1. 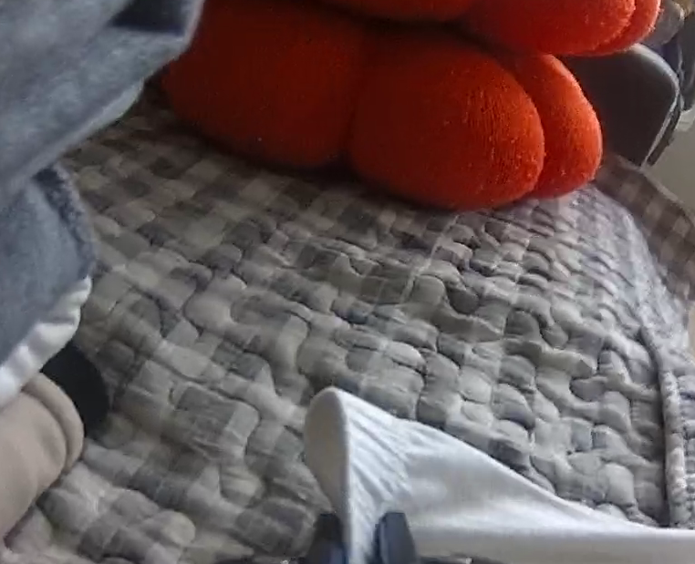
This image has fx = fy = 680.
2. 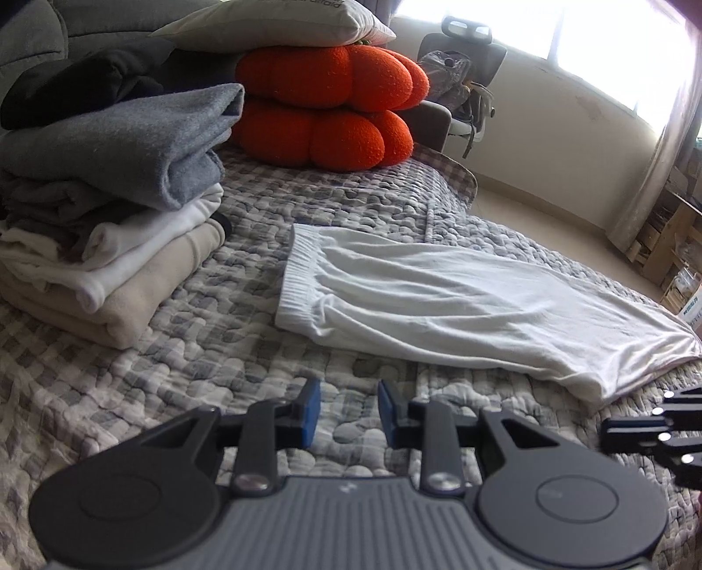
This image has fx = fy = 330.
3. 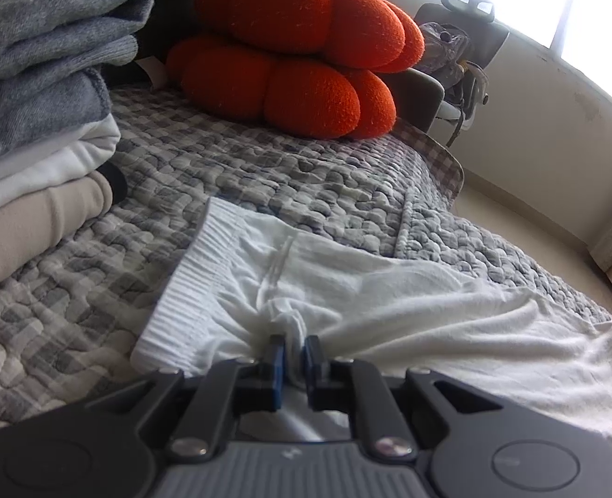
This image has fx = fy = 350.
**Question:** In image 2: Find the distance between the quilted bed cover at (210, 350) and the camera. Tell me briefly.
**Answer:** Close to 20.5 cm.

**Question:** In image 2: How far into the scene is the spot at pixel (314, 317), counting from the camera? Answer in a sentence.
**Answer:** It's 21.8 cm away.

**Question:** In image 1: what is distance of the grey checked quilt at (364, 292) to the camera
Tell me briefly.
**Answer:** Approximately 30.7 cm.

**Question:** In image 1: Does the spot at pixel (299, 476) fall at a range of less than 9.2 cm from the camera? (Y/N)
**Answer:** N

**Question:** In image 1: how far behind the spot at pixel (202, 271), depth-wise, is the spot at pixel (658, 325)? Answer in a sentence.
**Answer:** The gap is 13.7 cm.

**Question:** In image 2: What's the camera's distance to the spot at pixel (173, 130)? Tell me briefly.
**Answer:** Depth: 14.4 cm.

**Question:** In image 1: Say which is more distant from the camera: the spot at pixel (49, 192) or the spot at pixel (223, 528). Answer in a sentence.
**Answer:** The spot at pixel (223, 528), it's more distant.

